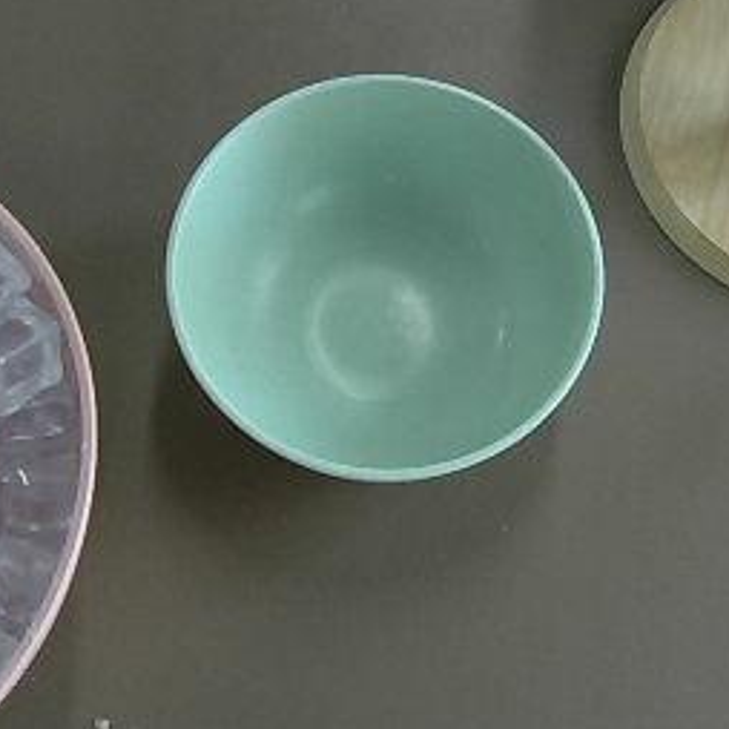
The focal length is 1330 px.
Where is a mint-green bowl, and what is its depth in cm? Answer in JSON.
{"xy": [383, 245], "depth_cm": 45.6}
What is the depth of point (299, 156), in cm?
43.8
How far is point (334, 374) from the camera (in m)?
0.443
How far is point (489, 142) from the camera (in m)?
0.435
